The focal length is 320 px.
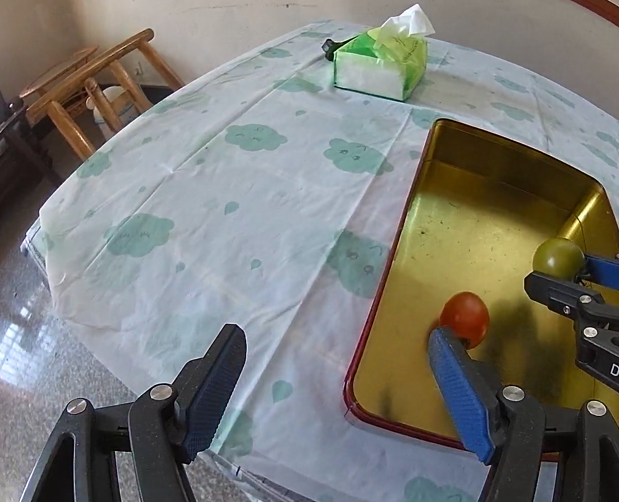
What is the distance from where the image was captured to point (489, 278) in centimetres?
19.5

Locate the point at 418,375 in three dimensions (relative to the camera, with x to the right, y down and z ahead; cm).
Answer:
(6.1, 7.1, 16.2)

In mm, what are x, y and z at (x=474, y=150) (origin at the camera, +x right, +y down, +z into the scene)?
(142, -87, 235)

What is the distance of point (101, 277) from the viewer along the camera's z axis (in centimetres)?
20.7

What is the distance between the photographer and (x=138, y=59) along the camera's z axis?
4.647ft

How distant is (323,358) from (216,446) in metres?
0.081

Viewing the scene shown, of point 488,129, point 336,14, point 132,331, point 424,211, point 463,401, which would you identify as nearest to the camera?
point 463,401

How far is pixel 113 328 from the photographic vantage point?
0.603 feet

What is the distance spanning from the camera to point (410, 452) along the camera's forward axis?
0.137 metres

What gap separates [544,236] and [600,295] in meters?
0.125

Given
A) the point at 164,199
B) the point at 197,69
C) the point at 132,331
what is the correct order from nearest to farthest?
the point at 132,331
the point at 164,199
the point at 197,69

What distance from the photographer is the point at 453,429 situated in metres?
0.141

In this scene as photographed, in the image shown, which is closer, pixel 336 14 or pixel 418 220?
pixel 418 220

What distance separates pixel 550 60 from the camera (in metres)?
0.598

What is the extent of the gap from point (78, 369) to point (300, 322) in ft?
3.227

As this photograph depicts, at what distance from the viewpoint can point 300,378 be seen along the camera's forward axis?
166mm

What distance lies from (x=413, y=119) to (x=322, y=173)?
0.139m

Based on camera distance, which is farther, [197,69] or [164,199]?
[197,69]

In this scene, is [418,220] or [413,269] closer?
[413,269]

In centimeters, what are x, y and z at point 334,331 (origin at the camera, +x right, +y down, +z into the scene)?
(1.5, 4.8, 18.2)

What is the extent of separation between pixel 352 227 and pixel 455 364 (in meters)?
0.150

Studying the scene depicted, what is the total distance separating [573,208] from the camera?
0.222m

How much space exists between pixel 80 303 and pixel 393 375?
228 mm
